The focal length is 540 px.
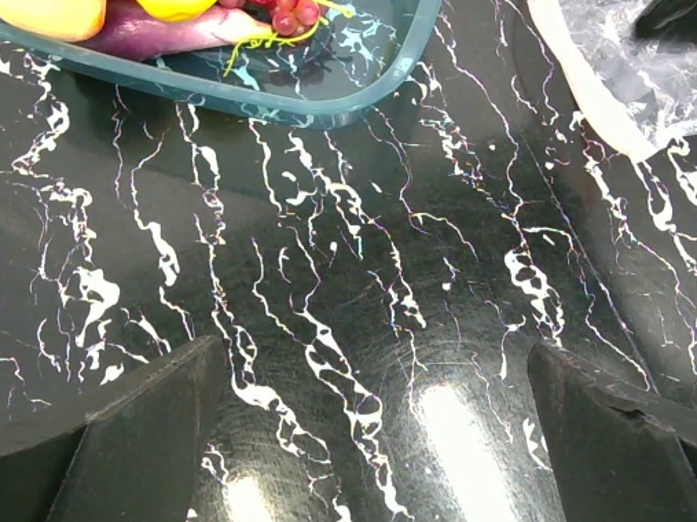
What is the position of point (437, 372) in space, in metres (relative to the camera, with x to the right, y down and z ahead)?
(0.065, 0.081, 0.380)

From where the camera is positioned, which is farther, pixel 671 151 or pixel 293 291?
pixel 671 151

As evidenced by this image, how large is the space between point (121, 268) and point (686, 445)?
0.396 meters

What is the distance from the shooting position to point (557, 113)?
447 millimetres

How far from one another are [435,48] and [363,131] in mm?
104

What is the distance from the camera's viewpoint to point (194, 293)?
0.398 metres

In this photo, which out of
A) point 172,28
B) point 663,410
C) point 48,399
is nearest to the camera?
point 663,410

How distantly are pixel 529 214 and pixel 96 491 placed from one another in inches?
15.22

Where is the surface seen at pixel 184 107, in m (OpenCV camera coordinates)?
(-0.132, -0.124, 0.447)

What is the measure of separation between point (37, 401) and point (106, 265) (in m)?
0.104

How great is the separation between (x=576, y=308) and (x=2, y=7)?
44.4 centimetres

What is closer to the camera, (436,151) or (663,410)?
(663,410)

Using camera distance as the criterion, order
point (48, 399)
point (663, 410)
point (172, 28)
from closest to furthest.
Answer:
point (663, 410) < point (48, 399) < point (172, 28)

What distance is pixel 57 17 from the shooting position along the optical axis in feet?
1.221

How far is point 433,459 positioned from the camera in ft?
1.186

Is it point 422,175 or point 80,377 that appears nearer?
point 80,377

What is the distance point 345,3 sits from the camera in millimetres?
480

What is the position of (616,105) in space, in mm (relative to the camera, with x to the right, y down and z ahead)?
(216, -126, 421)

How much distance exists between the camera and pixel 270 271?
15.88 inches

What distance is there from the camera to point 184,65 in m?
0.456

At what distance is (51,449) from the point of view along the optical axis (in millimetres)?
75

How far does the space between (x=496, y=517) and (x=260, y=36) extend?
39.9 centimetres

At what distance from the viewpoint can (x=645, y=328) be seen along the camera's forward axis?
0.389m
